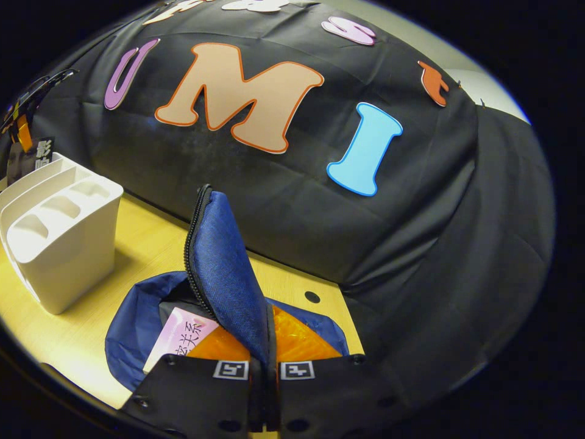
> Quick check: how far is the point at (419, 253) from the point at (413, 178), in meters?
about 0.345 m
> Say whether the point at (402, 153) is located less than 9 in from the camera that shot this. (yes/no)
no
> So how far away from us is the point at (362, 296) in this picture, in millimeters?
about 709 mm
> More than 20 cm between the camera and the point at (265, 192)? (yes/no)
yes
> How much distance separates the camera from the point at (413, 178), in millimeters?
about 549 mm
